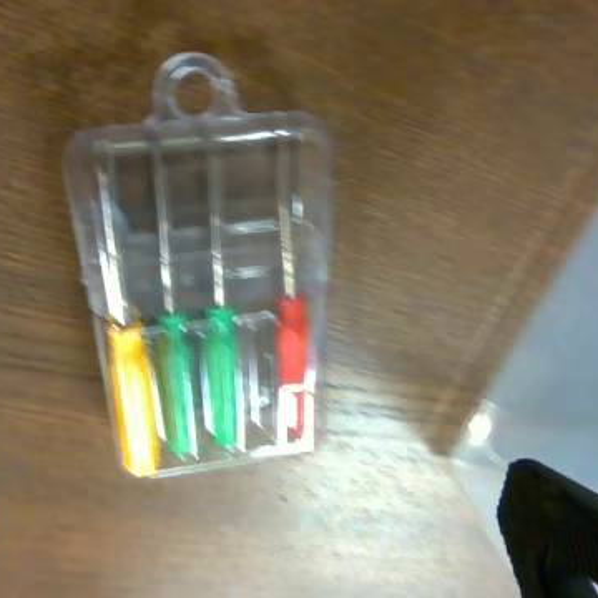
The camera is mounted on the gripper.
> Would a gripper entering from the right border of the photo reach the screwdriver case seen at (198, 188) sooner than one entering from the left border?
no
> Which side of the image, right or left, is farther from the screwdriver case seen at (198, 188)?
right
